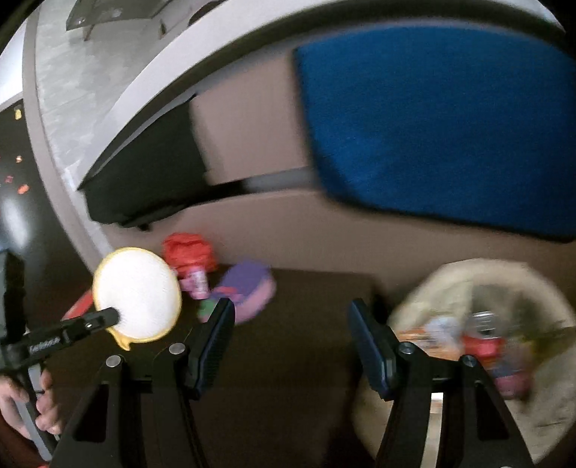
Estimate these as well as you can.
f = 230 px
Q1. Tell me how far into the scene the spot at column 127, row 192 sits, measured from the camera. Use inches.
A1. 16 in.

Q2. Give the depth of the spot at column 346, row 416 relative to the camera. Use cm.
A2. 16 cm.

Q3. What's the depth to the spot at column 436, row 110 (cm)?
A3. 15 cm.

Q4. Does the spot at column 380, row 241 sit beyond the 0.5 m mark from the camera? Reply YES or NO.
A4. NO.

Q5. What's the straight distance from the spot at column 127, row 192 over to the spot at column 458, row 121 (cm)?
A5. 55 cm.

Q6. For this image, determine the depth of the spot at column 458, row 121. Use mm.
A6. 143 mm.

